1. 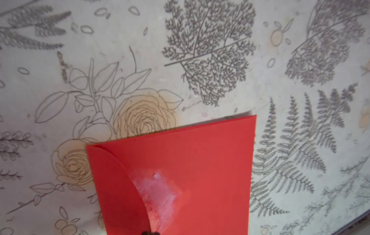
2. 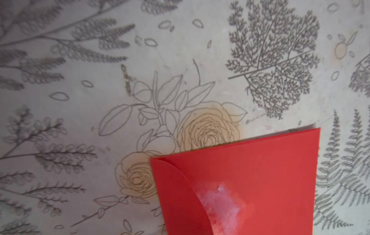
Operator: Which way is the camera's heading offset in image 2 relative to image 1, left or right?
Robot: left
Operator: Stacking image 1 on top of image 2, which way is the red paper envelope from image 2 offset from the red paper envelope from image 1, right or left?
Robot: right
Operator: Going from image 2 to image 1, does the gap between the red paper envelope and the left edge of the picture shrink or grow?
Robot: shrink
